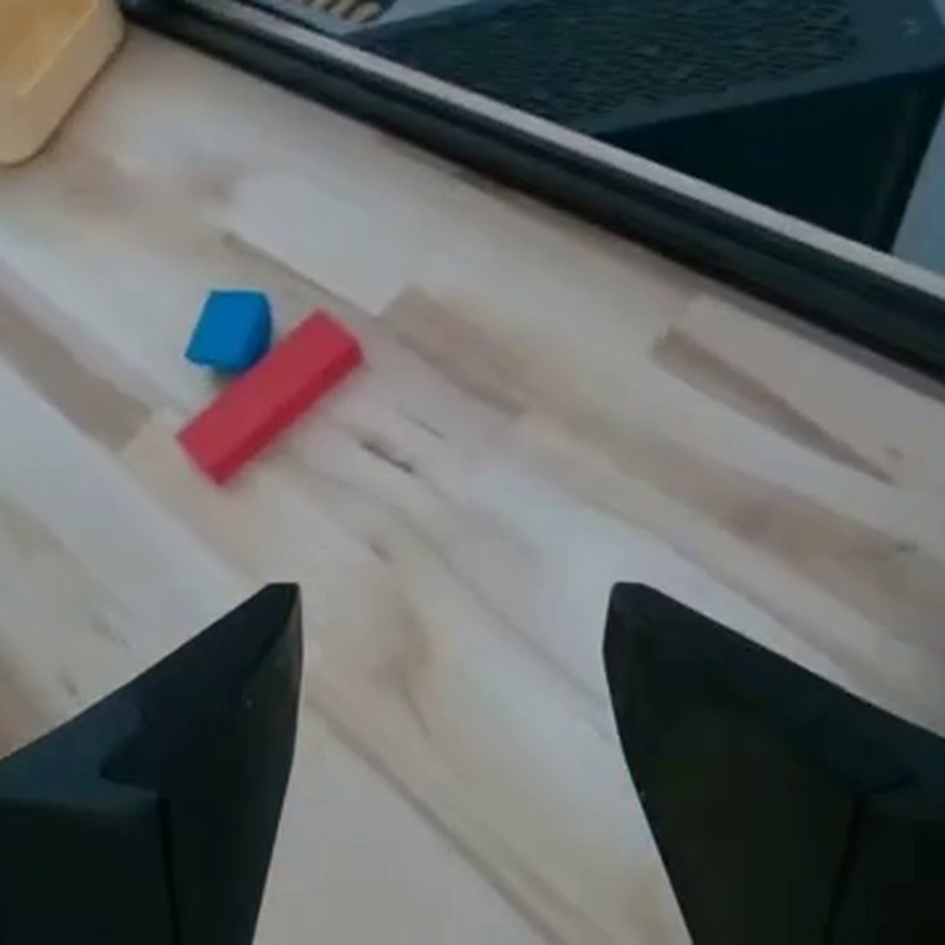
Query: hey, quick one: which side does the cube @ [237, 318] need to scoot toward to be centred horizontally in the picture?
Result: Right
Query: Is the cube @ [237, 318] too wide for gripper fingers that max out at 2 in? Write 1 for yes and 0 for no.
Result: 0
Query: Looking at the gripper camera image, is the red block @ [311, 358] narrower than 2 in? Write 1 for yes and 0 for no.
Result: 1
Query: Horizontally speaking, does the red block @ [311, 358] need to move left or right to be in the middle of the image?
Result: Right
